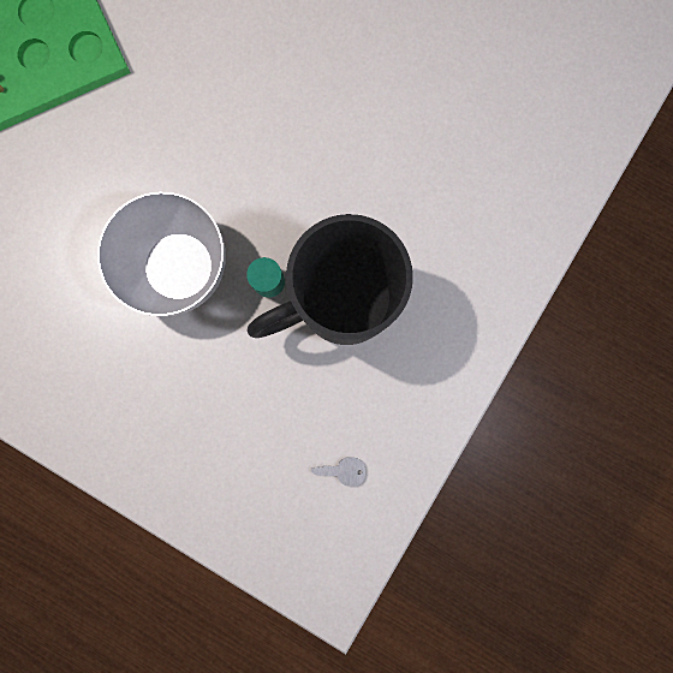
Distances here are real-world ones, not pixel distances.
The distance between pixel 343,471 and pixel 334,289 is 15 cm.
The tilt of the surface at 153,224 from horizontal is 60 deg.
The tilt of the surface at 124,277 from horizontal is 66 deg.
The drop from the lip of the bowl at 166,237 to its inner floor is 5 cm.
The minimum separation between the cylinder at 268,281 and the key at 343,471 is 15 cm.
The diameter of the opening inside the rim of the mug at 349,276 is 8 cm.
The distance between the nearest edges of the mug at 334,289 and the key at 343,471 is 9 cm.
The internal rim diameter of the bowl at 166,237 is 9 cm.
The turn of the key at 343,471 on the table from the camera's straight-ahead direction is 88 deg.
